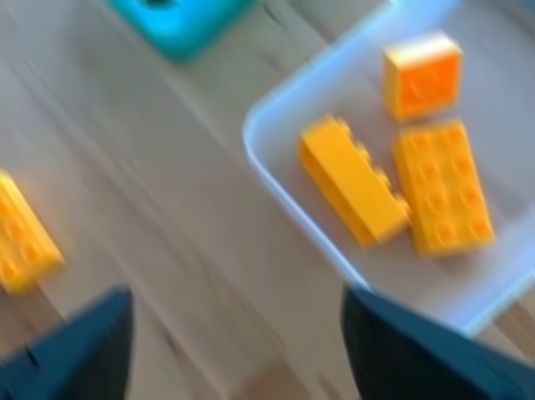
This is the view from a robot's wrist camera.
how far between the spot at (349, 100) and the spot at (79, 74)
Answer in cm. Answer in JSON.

{"estimate_cm": 16.6}

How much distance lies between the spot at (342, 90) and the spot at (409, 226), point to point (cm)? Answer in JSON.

{"estimate_cm": 8.6}

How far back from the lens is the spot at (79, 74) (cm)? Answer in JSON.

{"estimate_cm": 29.0}

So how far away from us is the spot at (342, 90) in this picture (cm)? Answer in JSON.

{"estimate_cm": 28.9}

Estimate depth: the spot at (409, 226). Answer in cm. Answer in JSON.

{"estimate_cm": 27.3}

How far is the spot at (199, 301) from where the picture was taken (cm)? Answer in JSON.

{"estimate_cm": 26.1}

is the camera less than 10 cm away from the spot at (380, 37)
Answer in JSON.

{"estimate": false}

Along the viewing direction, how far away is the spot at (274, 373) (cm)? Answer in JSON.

{"estimate_cm": 25.4}

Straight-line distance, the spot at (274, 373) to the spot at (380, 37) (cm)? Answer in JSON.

{"estimate_cm": 20.1}

